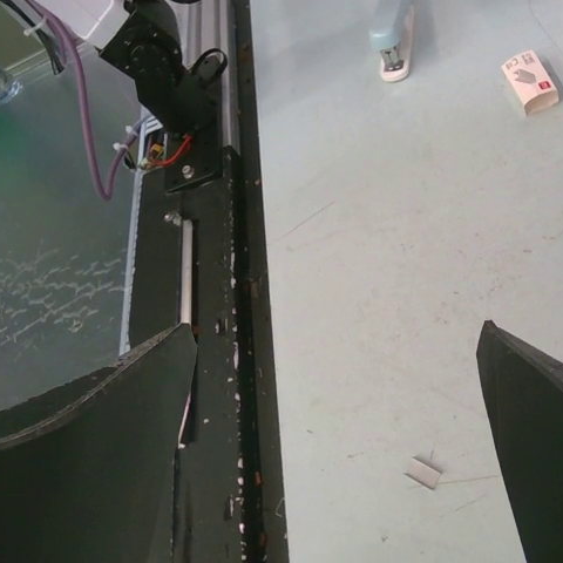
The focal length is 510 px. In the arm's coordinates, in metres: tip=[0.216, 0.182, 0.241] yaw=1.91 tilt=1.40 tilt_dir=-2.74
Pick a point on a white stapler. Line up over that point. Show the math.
White stapler: at (392, 29)
Going straight down, the gripper lands at: (453, 458)
Offset right in the image ≈ -0.007 m
Offset up in the image ≈ 0.376 m
Image right, in the arm's axes = (cos(yaw), sin(yaw)) = (cos(1.91), sin(1.91)) = (-0.333, 0.943)
Image up, in the arm's axes = (-sin(yaw), cos(yaw)) = (-0.943, -0.333)
Move = offset right × image right + offset up × image up = -0.007 × (-0.333, 0.943) + 0.376 × (-0.943, -0.333) = (-0.352, -0.132) m
New position = tip + move = (0.216, 0.182) + (-0.352, -0.132) = (-0.136, 0.050) m
Distance to move = √((-0.352)² + (-0.132)²) = 0.376 m
Lined up before moving (within 0.02 m)? 0.376 ≥ 0.02, so no
